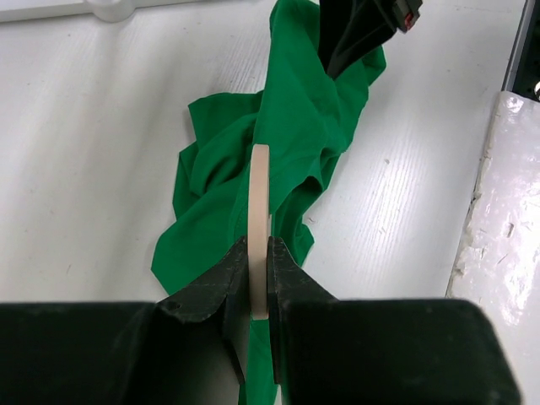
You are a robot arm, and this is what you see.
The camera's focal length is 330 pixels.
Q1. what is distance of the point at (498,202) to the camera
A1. About 40.8 centimeters

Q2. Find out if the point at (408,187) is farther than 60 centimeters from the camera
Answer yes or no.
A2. No

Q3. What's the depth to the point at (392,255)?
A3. About 39.5 centimeters

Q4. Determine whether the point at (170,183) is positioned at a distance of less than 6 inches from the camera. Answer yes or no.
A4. No

